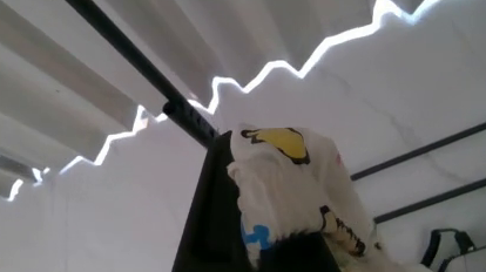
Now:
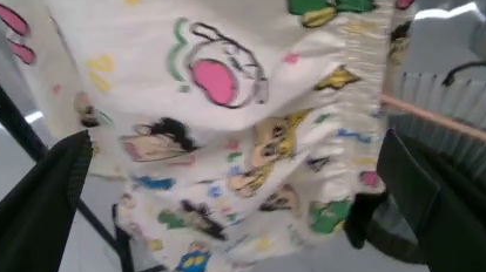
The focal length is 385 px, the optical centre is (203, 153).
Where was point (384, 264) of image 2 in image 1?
out of view
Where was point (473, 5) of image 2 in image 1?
out of view
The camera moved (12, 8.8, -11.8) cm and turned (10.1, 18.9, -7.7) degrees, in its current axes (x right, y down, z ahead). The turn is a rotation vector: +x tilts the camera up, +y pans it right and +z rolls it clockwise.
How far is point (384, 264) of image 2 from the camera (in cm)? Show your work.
In image 1: out of view, so can't triangulate
Estimated depth ≈ 115.7 cm
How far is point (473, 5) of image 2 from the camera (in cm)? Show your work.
In image 1: out of view, so can't triangulate
Estimated depth ≈ 146.6 cm
